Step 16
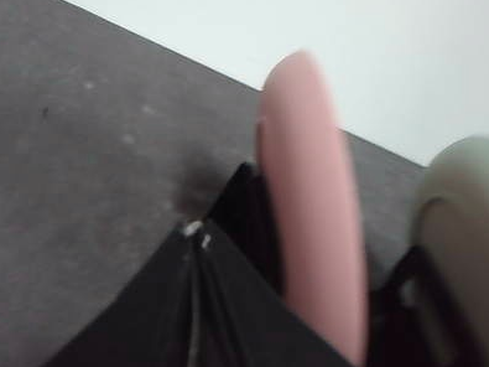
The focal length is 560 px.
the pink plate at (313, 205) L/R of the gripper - Right
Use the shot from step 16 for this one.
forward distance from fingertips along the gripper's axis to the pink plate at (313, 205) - 14 centimetres
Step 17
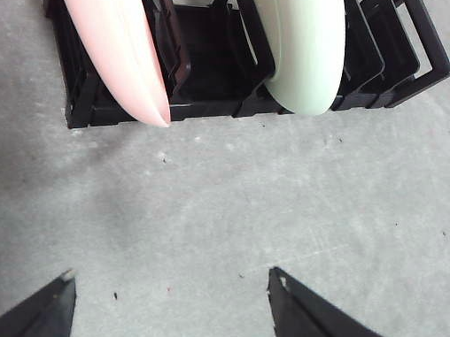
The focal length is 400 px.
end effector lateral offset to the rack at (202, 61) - 3 centimetres right
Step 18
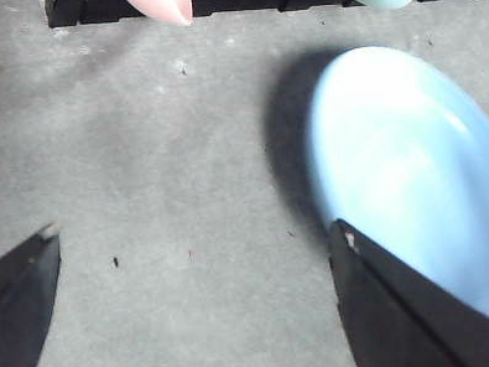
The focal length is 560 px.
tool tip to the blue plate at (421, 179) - 32 centimetres
